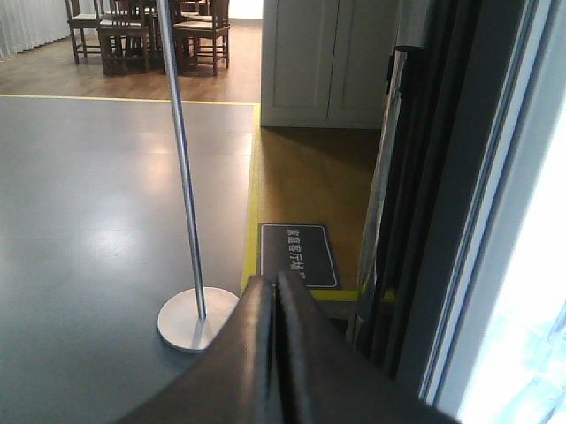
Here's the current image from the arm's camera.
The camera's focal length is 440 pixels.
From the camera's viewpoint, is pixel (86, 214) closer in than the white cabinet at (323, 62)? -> Yes.
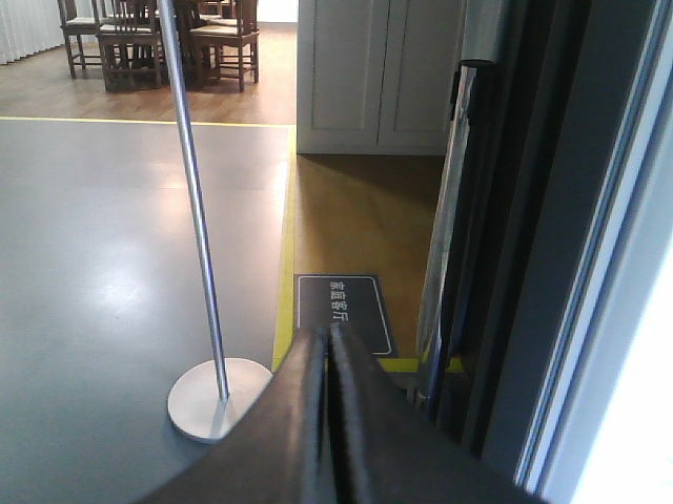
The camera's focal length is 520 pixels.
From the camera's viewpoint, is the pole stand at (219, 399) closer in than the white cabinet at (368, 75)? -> Yes.
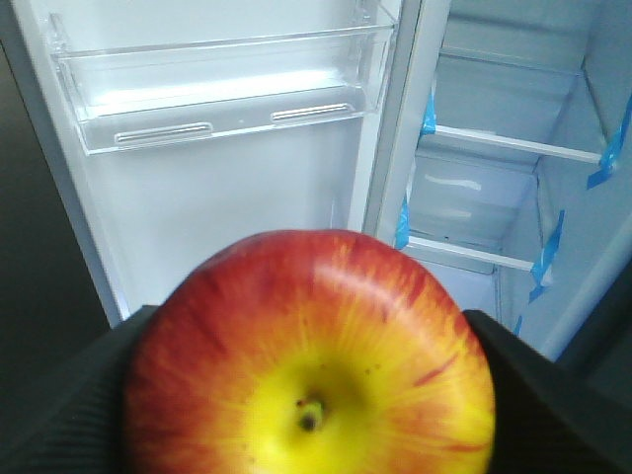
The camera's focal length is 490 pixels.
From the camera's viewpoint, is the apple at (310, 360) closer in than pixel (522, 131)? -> Yes.
